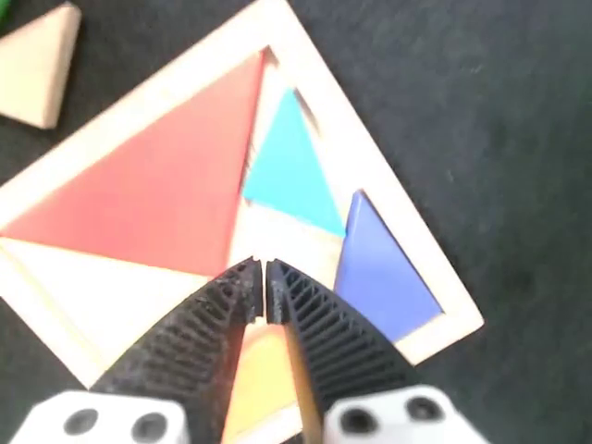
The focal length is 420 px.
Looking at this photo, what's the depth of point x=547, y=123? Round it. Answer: Estimated at 14 cm.
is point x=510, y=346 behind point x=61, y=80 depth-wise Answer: yes
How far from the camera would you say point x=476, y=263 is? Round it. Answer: It's 14 cm away.
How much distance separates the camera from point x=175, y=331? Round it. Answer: Approximately 10 cm.
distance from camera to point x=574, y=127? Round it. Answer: About 14 cm.
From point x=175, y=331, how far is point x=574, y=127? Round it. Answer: Approximately 14 cm.
